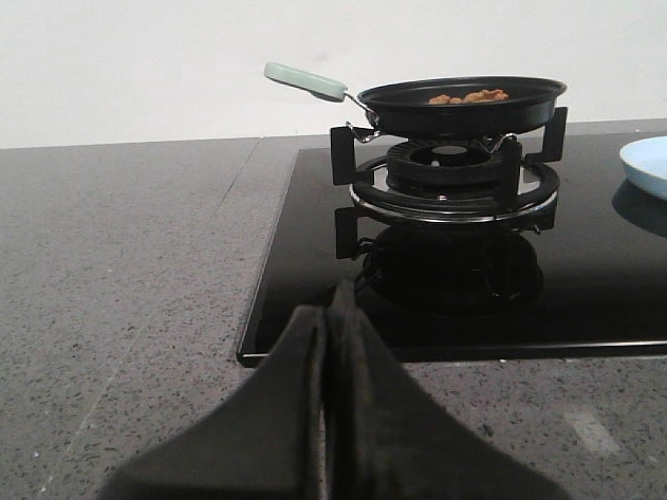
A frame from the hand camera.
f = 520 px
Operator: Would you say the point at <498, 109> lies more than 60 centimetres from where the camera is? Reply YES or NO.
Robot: NO
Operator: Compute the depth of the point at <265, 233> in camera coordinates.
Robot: approximately 40.4 centimetres
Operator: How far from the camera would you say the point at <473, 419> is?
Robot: approximately 21.5 centimetres
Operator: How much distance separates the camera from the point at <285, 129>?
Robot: approximately 71.4 centimetres
